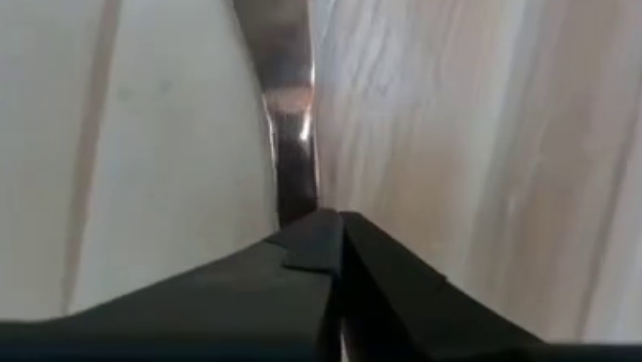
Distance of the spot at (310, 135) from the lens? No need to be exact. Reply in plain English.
The distance from the camera to the spot at (310, 135) is 12 cm.
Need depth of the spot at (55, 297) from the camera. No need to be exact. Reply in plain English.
The spot at (55, 297) sits 11 cm from the camera.
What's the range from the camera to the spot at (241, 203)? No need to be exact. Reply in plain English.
Relative to the camera, the spot at (241, 203) sits at a depth of 12 cm.
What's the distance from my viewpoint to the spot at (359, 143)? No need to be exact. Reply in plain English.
The spot at (359, 143) is at a depth of 12 cm.
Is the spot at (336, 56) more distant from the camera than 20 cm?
no
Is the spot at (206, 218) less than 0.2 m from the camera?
yes
